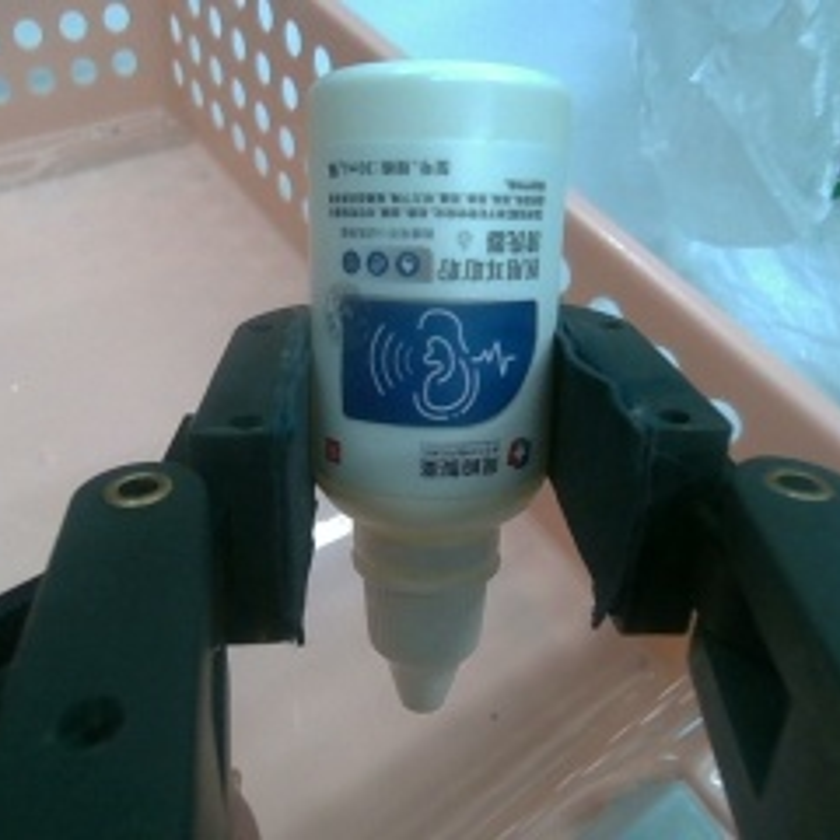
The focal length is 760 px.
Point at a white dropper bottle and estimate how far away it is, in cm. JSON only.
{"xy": [435, 131], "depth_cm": 8.7}
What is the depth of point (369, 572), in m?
0.105
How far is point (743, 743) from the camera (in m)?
0.070
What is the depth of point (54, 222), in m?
0.248
